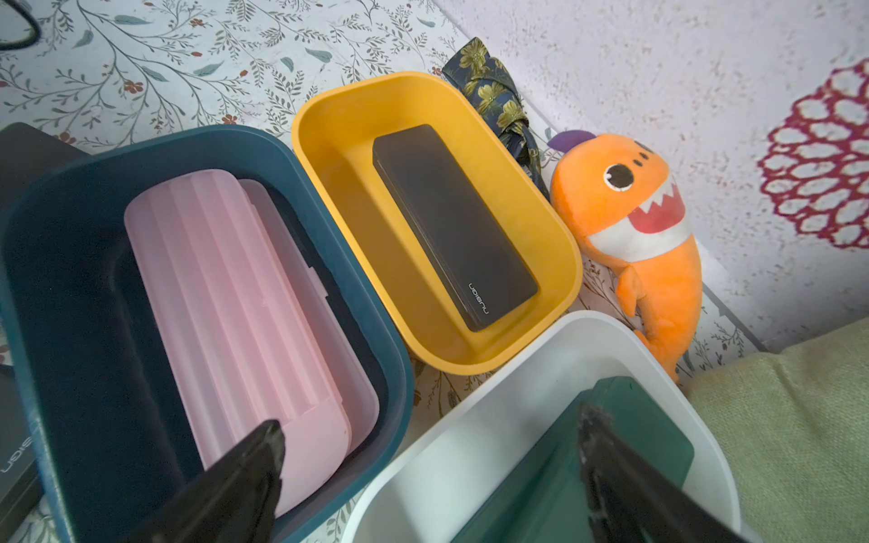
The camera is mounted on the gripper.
Prompt: In the camera view, which way is the black case at 451,226 from the green case at 658,451: left or right?
Options: left | right
Response: left

Prompt: Would a leftward move of the gripper carry it away from the white tub at 493,413?
Options: No | Yes
Response: Yes

Prompt: In screen terms, is the black case at 451,226 up or down from the white tub at 493,413?
Options: up | down
Response: up

Prompt: Picture-wise, does getting the black case at 451,226 to the green case at 658,451 require moving it down or up?
Options: down | up
Response: down

